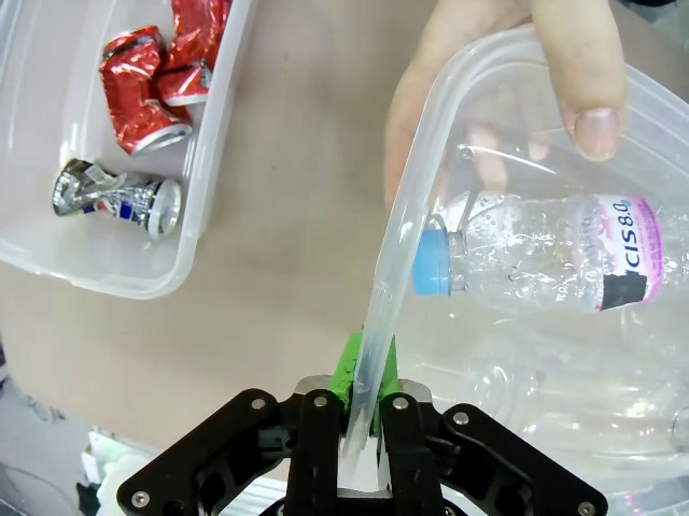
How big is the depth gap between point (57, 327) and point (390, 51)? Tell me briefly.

That's about 0.068 metres.

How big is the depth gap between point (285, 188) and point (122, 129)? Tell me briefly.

That's about 0.062 metres.

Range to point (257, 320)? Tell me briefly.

It's about 0.342 metres away.

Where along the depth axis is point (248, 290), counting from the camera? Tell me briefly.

0.334 metres.

